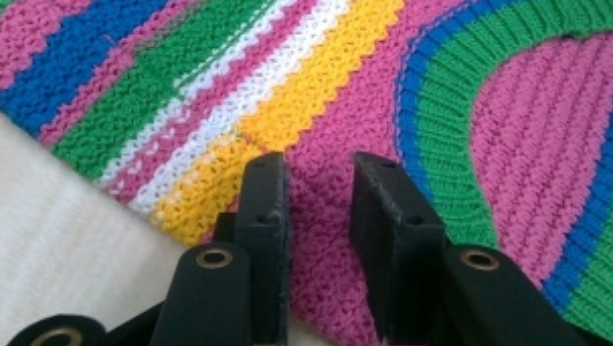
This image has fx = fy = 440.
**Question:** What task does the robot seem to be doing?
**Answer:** Handling or picking up a knitted garment

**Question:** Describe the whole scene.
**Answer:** A black two-fingered gripper reaches in from the bottom of the view over a knitted item with pink, blue, green, white and yellow stripes. On the right, a curved green ribbed band edged in blue surrounds a pink ribbed area. A pale surface shows at the lower left.

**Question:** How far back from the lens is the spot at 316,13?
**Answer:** about 12.5cm

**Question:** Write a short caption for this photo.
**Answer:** Robot gripper over colorful striped knitwear

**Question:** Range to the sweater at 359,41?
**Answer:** about 12.4cm

